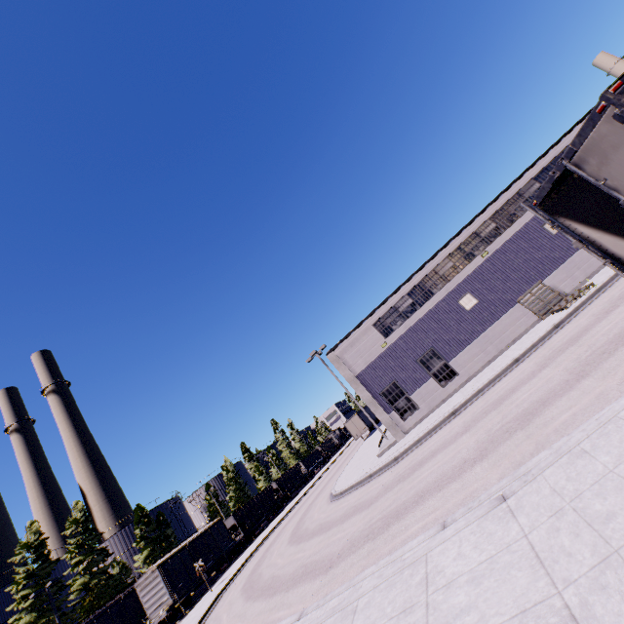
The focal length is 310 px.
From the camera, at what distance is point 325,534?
15.7 m

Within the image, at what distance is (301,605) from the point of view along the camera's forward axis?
32.4 ft

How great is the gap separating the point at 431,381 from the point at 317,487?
27.1m

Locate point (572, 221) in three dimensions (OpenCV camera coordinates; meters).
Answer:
(4.73, -1.63, 5.65)

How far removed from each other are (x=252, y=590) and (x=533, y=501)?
1877 cm

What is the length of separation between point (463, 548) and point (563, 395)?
5698 millimetres

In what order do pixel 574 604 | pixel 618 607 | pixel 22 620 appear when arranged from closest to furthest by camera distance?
pixel 618 607
pixel 574 604
pixel 22 620

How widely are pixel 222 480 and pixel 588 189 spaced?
79697 mm

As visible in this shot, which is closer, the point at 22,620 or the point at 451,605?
the point at 451,605

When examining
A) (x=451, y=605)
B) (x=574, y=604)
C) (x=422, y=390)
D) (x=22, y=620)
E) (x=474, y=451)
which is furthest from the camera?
(x=22, y=620)

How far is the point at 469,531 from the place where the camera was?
5922mm

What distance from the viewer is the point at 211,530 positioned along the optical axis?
122 feet

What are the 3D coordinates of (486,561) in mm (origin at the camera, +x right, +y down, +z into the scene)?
(2735, 3914, 4902)

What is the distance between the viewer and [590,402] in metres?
7.34

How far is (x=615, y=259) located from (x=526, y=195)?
2044cm

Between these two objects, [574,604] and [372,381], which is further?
[372,381]

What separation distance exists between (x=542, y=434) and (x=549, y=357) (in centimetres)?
677

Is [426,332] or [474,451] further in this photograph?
[426,332]

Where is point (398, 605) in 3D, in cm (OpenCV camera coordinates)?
(155, 528, 561)

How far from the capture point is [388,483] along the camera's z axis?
1502 cm

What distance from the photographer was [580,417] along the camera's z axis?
7.06m

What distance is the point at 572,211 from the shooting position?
5680mm

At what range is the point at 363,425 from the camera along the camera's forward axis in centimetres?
4456
